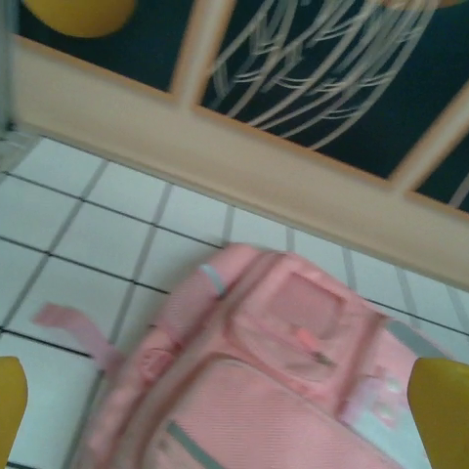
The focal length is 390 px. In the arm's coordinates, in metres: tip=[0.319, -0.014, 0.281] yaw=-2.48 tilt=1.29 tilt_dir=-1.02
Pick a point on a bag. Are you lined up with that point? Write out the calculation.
Bag: at (265, 366)
Where the gripper would land if lowered vertically: below the picture
Offset right in the picture ≈ 0.127 m
Offset up in the picture ≈ 0.127 m
Picture right, in the arm's axes = (cos(yaw), sin(yaw)) = (cos(-2.48), sin(-2.48)) = (-0.789, -0.614)
Picture up, in the arm's axes = (-sin(yaw), cos(yaw)) = (0.614, -0.789)
Move = offset right · picture right + offset up · picture up = 0.127 · (-0.789, -0.614) + 0.127 · (0.614, -0.789) = (-0.022, -0.178) m
New position = tip + move = (0.319, -0.014) + (-0.022, -0.178) = (0.297, -0.192) m
Distance to move = √((-0.022)² + (-0.178)²) = 0.179 m
Lined up (within 0.02 m)? 0.179 ≥ 0.02, so no
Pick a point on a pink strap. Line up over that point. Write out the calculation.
Pink strap: at (59, 317)
Where the gripper would land if lowered vertically: below the picture
Offset right in the picture ≈ -0.063 m
Offset up in the picture ≈ 0.177 m
Picture right, in the arm's axes = (cos(yaw), sin(yaw)) = (cos(-2.48), sin(-2.48)) = (-0.789, -0.614)
Picture up, in the arm's axes = (-sin(yaw), cos(yaw)) = (0.614, -0.789)
Move = offset right · picture right + offset up · picture up = -0.063 · (-0.789, -0.614) + 0.177 · (0.614, -0.789) = (0.158, -0.101) m
New position = tip + move = (0.319, -0.014) + (0.158, -0.101) = (0.477, -0.115) m
Distance to move = √(0.158² + (-0.101)²) = 0.188 m
Lined up already (within 0.02 m)? 0.188 ≥ 0.02, so no
